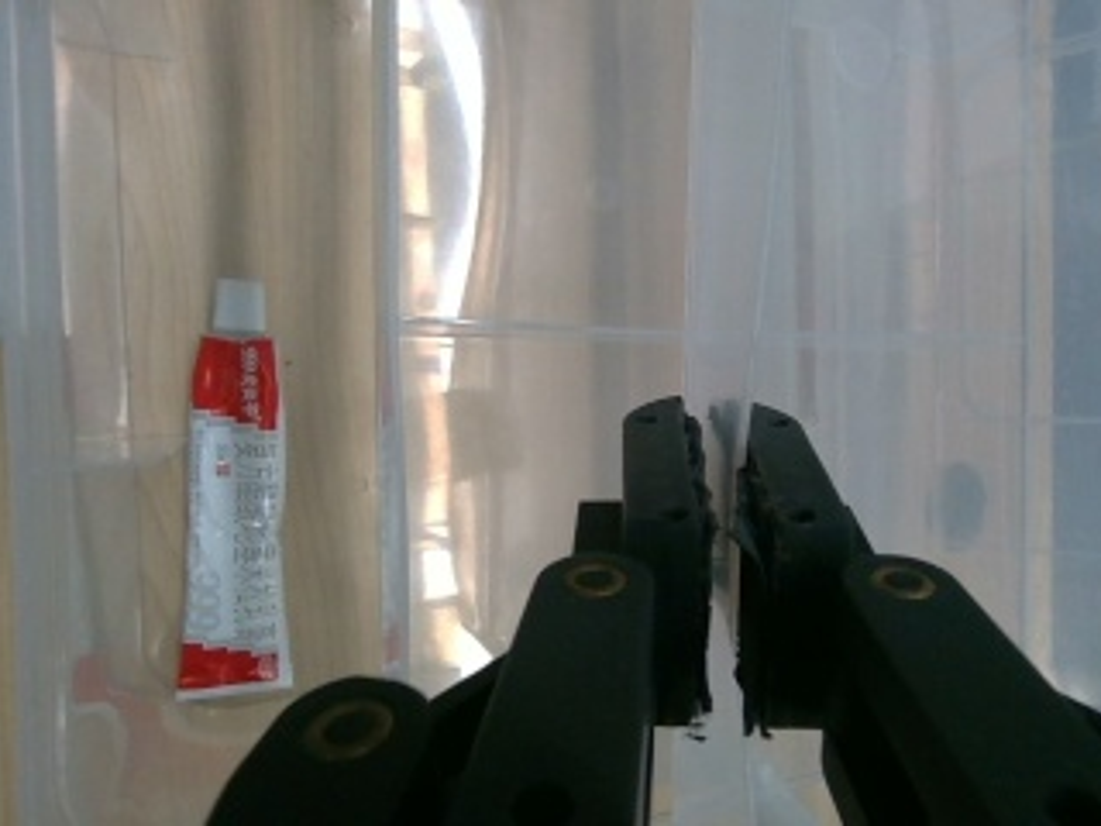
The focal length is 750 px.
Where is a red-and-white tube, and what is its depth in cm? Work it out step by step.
Location: (235, 628)
Edges: (235, 280), (235, 693)
Apparent size = 693 - 280 = 413 px
Physical size ≈ 13.4 cm
Depth = focal length × physical size / apparent size = 750 × 13.4 / 413 = 24.3 cm
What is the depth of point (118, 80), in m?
0.231
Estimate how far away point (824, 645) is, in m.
0.077
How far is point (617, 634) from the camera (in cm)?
6.4
